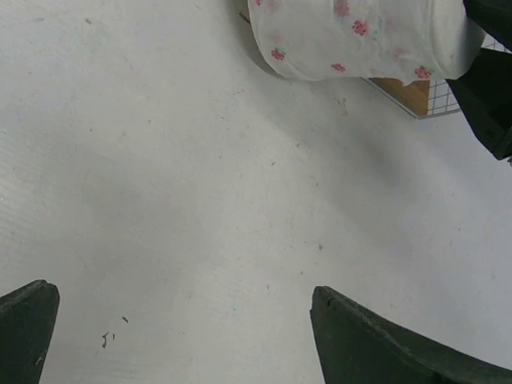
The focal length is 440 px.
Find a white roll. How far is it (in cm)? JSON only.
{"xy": [405, 38], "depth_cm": 23.6}
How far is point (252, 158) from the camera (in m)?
0.31
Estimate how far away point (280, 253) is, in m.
0.33
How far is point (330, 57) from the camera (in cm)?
27.4
